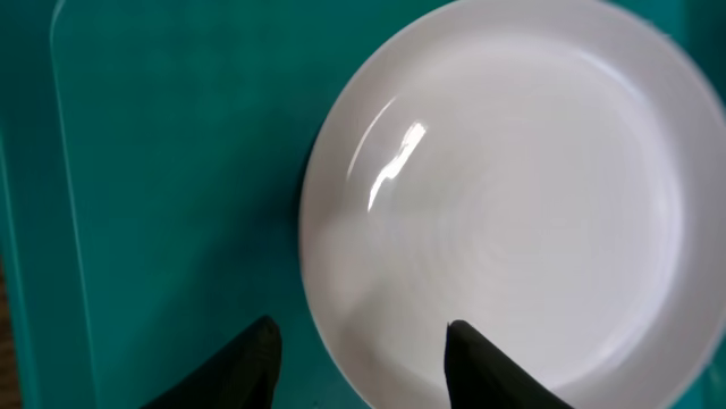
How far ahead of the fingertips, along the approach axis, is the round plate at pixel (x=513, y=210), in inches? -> 2.8 in.
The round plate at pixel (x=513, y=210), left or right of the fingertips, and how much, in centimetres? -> Right: 6.5 cm.
